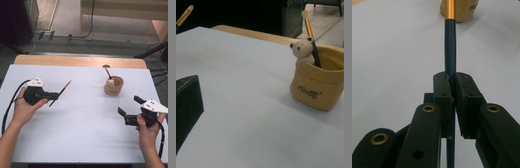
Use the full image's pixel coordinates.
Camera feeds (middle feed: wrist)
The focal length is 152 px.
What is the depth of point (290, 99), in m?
0.27
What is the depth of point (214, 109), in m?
0.26
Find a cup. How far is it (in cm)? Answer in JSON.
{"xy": [321, 82], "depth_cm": 20.8}
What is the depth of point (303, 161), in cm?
18.2
